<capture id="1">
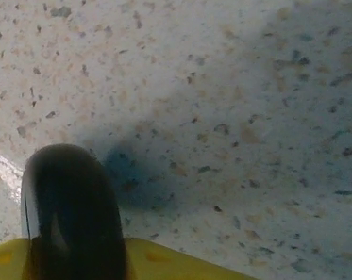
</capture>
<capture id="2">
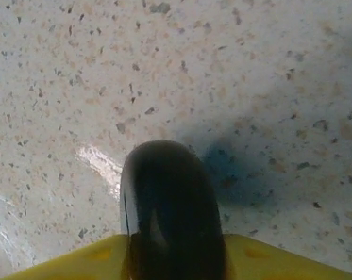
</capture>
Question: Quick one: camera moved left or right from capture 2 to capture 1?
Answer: Right

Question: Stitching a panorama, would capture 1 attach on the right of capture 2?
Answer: Yes

